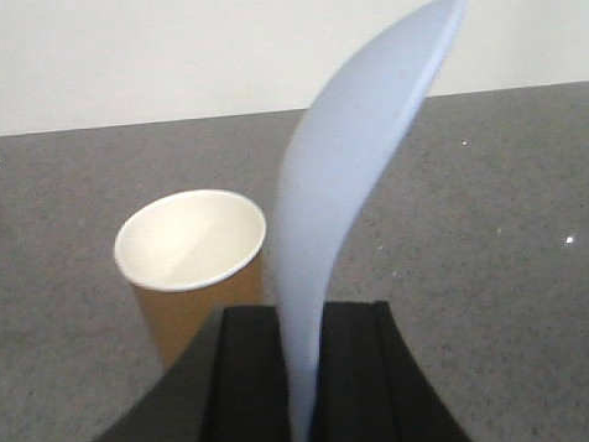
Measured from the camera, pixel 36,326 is forty-nine centimetres away.
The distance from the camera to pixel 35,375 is forty-five centimetres.
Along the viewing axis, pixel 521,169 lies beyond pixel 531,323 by sixteen centimetres.
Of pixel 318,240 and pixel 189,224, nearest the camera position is pixel 318,240.
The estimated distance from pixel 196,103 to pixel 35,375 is forty centimetres.
